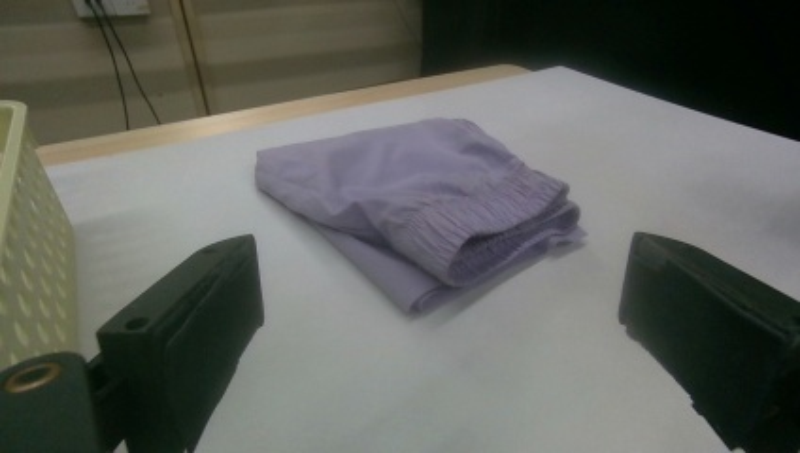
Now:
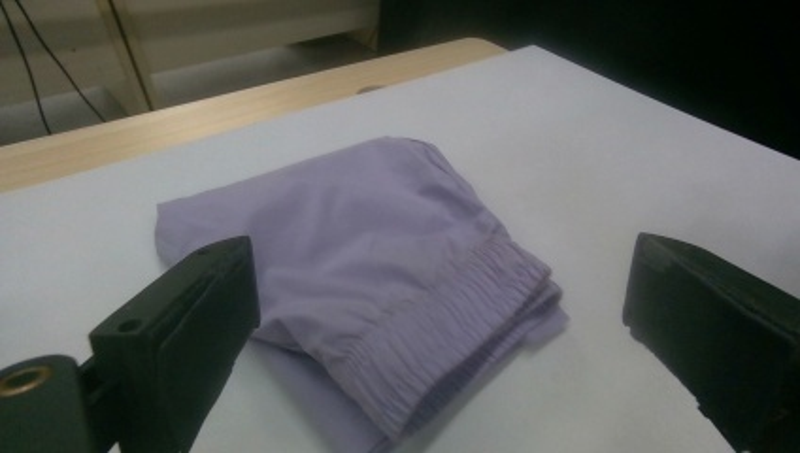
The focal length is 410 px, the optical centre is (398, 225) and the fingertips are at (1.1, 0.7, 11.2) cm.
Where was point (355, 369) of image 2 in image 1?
[414, 230]
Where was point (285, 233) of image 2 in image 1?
[356, 166]
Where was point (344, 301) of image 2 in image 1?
[404, 196]
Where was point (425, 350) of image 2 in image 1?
[468, 220]
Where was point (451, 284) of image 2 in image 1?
[488, 195]
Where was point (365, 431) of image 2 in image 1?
[420, 280]
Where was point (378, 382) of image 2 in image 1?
[432, 235]
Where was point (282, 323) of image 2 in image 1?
[358, 205]
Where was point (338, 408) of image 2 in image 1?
[399, 269]
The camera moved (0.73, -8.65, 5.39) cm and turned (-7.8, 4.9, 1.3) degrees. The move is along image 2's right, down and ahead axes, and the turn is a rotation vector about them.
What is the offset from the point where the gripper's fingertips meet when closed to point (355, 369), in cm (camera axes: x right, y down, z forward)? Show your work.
Same point in image 1: (414, 230)
Lens distortion: small
With the camera's turn undone = (414, 230) rotated by (7.8, -4.9, -1.3) degrees = (378, 174)
Parallax in y = 174 - 369 = -195 px
Pixels from centre = 174 - 225 = -51 px
Depth = (focal length * move down - pixels from centre * move ahead) / parallax = (410 * (-8.65) - (-51) * 5.39) / (-195) = (-3546.5 - (-274.89)) / (-195) = -3271.61 / (-195) = 16.8 cm
Right of the camera = (x - centre x) * depth / focal length = (355 - 398) * 16.8 / 410 = -1.8 cm
Down from the camera = (y - centre y) * depth / focal length = (369 - 225) * 16.8 / 410 = 5.9 cm
Offset = (right, down, depth) - fingertips = (-1.8, 5.9, 16.8) - (1.1, 0.7, 11.2) = (-2.9, 5.2, 5.6) cm
Between the fingers? no
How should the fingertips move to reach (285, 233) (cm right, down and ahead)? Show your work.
Same point in image 1: (356, 166)
Lens distortion: small
With the camera's turn undone = (356, 166) rotated by (7.8, -4.9, -1.3) degrees = (316, 108)
Parallax in y = 108 - 233 = -125 px
Pixels from centre = 108 - 225 = -117 px
Depth = (focal length * move down - pixels from centre * move ahead) / parallax = (410 * (-8.65) - (-117) * 5.39) / (-125) = (-3546.5 - (-630.63)) / (-125) = -2915.87 / (-125) = 23.3 cm
Right of the camera = (x - centre x) * depth / focal length = (285 - 398) * 23.3 / 410 = -6.4 cm
Down from the camera = (y - centre y) * depth / focal length = (233 - 225) * 23.3 / 410 = 0.5 cm
Offset = (right, down, depth) - fingertips = (-6.4, 0.5, 23.3) - (1.1, 0.7, 11.2) = (-7.5, -0.2, 12.1) cm
Between the fingers? no
